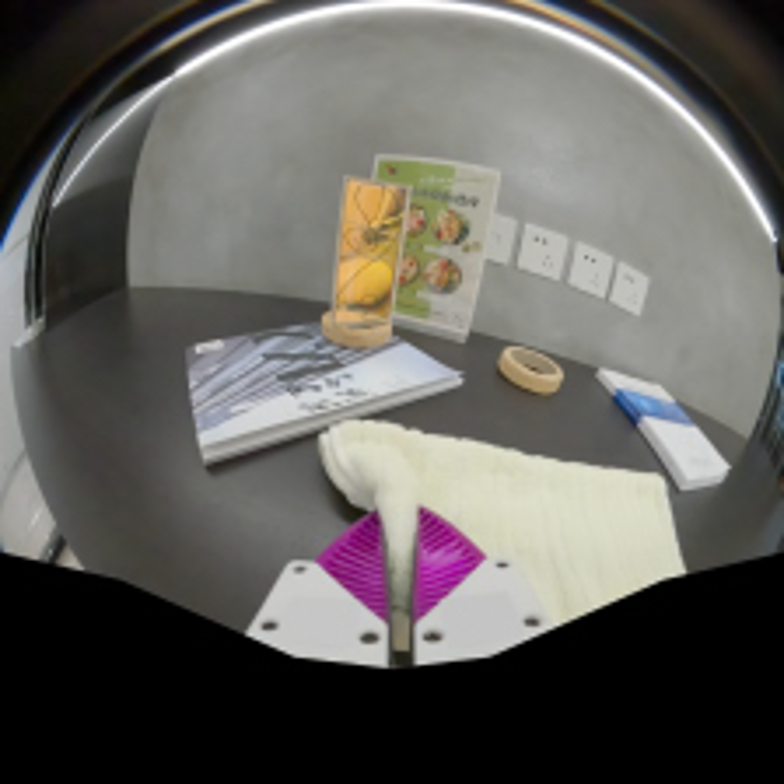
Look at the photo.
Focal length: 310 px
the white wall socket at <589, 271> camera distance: 45 cm.
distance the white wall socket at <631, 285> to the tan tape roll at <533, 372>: 34 cm.
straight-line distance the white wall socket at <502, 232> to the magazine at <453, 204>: 11 cm.
